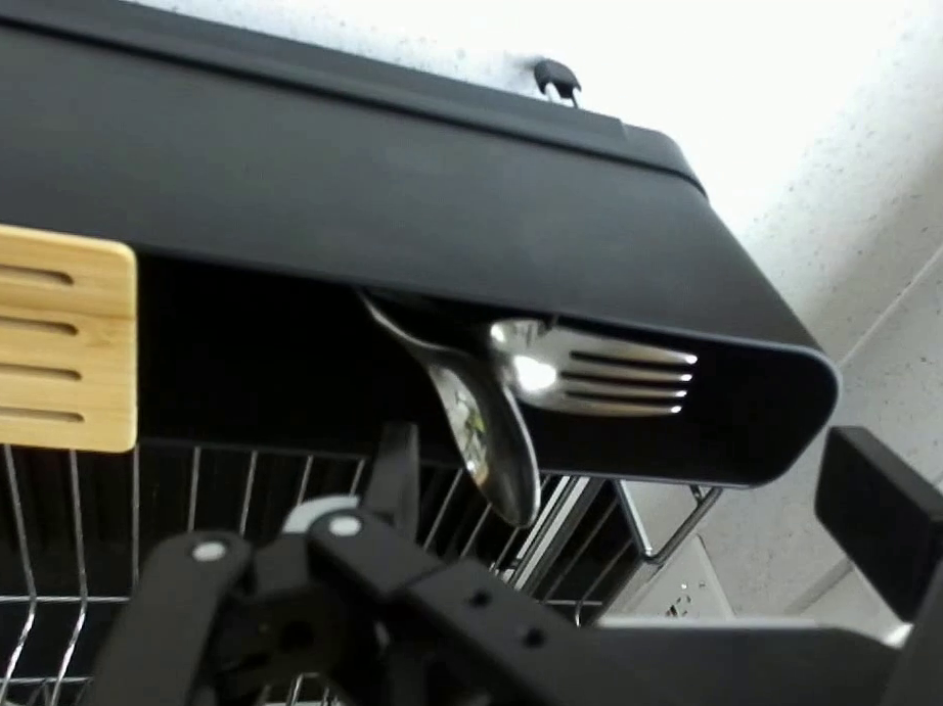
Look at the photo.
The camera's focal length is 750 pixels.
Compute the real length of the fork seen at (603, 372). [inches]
Judging from the image, the fork seen at (603, 372) is about 2.1 in long.

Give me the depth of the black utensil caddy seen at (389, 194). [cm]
The distance from the camera to the black utensil caddy seen at (389, 194) is 20.4 cm.

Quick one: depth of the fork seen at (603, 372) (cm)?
The distance between the lens and the fork seen at (603, 372) is 19.6 cm.

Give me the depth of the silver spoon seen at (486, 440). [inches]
In camera coordinates, the silver spoon seen at (486, 440) has a depth of 8.2 in.

